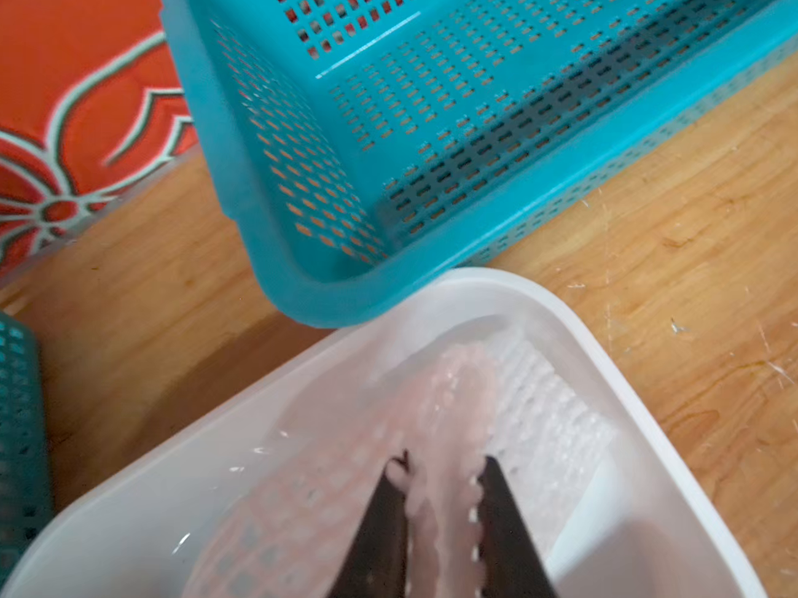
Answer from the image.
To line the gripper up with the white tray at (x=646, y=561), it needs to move 8.1 cm right.
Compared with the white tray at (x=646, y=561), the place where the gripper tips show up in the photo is higher.
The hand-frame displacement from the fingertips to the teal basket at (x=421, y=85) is 1.5 cm left, 5.0 cm up and 24.5 cm forward.
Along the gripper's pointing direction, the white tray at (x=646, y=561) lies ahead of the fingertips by 3.0 cm.
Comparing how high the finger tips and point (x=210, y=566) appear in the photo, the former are higher.
